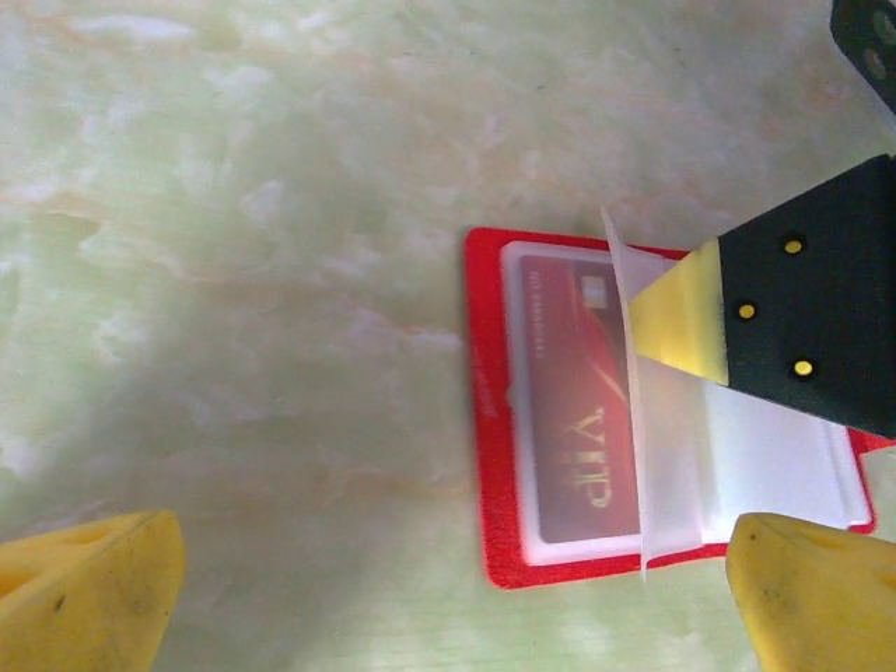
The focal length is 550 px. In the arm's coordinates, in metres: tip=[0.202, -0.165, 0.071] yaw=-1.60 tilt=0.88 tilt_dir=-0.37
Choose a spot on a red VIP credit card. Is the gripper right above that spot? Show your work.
Red VIP credit card: at (574, 422)
Where the gripper would land: (371, 506)
Error right in the picture ≈ 0.058 m
Error up in the picture ≈ 0.026 m
Picture right, in the arm's axes = (cos(yaw), sin(yaw)) = (cos(-1.60), sin(-1.60)) = (-0.029, -1.000)
Picture up, in the arm's axes = (-sin(yaw), cos(yaw)) = (1.000, -0.029)
Move = error right × picture right + error up × picture up = 0.058 × (-0.029, -1.000) + 0.026 × (1.000, -0.029) = (0.024, -0.059) m
New position = tip + move = (0.202, -0.165) + (0.024, -0.059) = (0.226, -0.224) m
Distance to move = √(0.024² + (-0.059)²) = 0.064 m
Lined up (within 0.02 m)? 0.064 ≥ 0.02, so no
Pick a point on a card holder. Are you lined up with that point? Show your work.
Card holder: at (493, 422)
Where the gripper would land: (371, 506)
Error right in the picture ≈ 0.034 m
Error up in the picture ≈ 0.024 m
Picture right, in the arm's axes = (cos(yaw), sin(yaw)) = (cos(-1.60), sin(-1.60)) = (-0.029, -1.000)
Picture up, in the arm's axes = (-sin(yaw), cos(yaw)) = (1.000, -0.029)
Move = error right × picture right + error up × picture up = 0.034 × (-0.029, -1.000) + 0.024 × (1.000, -0.029) = (0.023, -0.035) m
New position = tip + move = (0.202, -0.165) + (0.023, -0.035) = (0.225, -0.200) m
Distance to move = √(0.023² + (-0.035)²) = 0.042 m
Lined up (within 0.02 m)? 0.042 ≥ 0.02, so no
